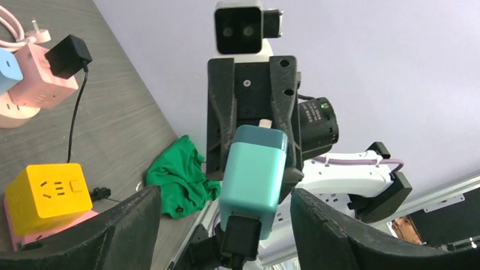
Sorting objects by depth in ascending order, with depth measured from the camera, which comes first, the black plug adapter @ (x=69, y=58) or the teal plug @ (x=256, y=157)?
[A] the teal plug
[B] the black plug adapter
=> A
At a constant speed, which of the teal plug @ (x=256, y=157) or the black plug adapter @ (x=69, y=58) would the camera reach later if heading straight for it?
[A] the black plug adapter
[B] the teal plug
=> A
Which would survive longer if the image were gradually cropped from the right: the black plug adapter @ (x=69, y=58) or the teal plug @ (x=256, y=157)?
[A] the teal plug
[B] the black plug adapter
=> B
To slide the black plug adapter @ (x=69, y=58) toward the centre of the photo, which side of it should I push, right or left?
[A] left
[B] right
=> A
